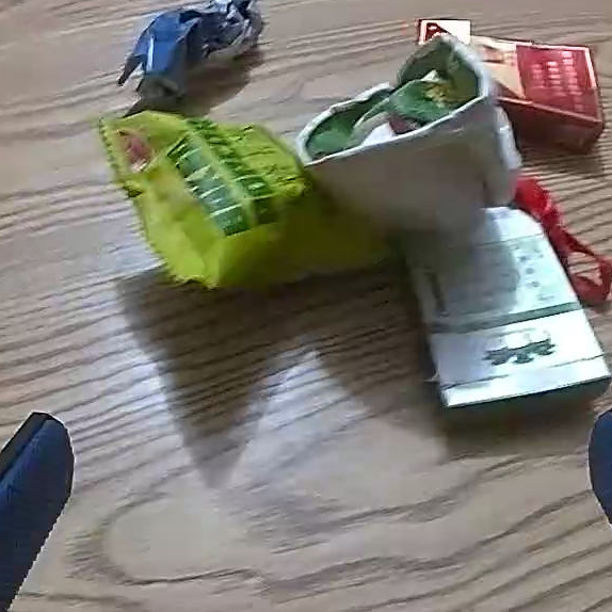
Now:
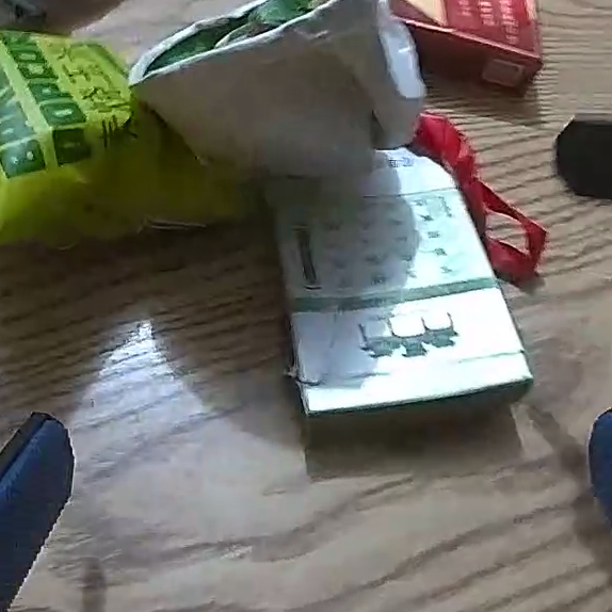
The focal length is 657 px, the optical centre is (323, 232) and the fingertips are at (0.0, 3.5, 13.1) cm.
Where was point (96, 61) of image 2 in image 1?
[267, 142]
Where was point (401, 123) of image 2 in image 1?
[504, 188]
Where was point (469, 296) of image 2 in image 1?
[560, 317]
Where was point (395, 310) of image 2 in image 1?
[505, 329]
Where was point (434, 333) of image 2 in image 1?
[536, 345]
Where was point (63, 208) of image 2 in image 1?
[261, 259]
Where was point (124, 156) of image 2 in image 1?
[299, 218]
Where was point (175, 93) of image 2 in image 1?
[343, 172]
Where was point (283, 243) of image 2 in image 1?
[417, 282]
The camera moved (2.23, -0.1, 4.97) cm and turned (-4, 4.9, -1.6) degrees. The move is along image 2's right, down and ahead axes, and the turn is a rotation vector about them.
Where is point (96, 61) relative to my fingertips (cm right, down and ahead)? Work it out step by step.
Same point in image 1: (267, 142)
Lens distortion: too large to triangulate
Depth ~ 15.9 cm
Right of the camera ~ -5.9 cm
Down from the camera ~ -4.4 cm
From the fingertips = (right, down, depth) - fingertips = (-5.9, -4.4, 15.9) - (0.0, 3.5, 13.1) = (-5.9, -7.9, 2.8) cm
If I closed now, would that point be between the fingertips? no
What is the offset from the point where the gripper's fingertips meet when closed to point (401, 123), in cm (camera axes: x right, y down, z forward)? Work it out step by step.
Same point in image 1: (504, 188)
Lens distortion: too large to triangulate
Depth ~ 15.2 cm
Right of the camera = (x - centre x) * depth / focal length = (401 - 323) * 15.2 / 657 = 1.8 cm
Down from the camera = (y - centre y) * depth / focal length = (123 - 232) * 15.2 / 657 = -2.5 cm
From the fingertips = (right, down, depth) - fingertips = (1.8, -2.5, 15.2) - (0.0, 3.5, 13.1) = (1.8, -6.0, 2.1) cm
If I closed now, would that point be between the fingertips? no
